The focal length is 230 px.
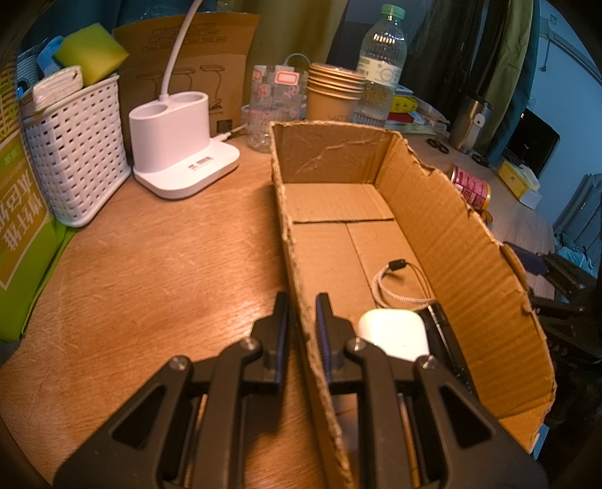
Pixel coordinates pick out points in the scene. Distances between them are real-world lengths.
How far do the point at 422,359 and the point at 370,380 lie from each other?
0.89 inches

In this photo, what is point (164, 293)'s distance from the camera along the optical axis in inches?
5.10

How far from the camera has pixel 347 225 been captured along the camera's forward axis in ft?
0.636

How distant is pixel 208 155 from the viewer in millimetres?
218

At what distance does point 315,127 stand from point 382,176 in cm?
8.7

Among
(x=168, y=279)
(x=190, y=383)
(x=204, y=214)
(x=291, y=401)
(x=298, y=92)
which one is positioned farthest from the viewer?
(x=298, y=92)

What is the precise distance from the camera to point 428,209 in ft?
0.540

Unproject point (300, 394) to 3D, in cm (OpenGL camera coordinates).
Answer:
(0.1, -8.2, -10.7)

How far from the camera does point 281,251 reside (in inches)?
6.63

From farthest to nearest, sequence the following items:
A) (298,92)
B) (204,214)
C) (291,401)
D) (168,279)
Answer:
(298,92) > (204,214) > (168,279) > (291,401)

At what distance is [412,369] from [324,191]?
179 millimetres

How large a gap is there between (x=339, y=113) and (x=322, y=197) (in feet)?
0.412

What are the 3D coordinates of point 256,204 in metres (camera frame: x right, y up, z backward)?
(-0.036, 0.034, -0.197)

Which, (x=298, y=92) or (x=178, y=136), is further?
(x=298, y=92)

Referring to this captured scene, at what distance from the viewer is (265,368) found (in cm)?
7.0

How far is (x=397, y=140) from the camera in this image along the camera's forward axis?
19.1cm

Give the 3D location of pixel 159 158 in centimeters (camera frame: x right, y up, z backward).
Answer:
(-13.2, 8.2, -18.1)

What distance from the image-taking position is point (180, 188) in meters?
0.179

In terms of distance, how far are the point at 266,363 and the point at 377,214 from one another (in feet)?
0.570

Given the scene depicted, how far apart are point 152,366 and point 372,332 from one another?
12.5cm

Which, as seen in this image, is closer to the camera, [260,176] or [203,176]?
[203,176]

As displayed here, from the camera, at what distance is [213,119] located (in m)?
0.249

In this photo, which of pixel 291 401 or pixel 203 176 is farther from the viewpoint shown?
pixel 203 176
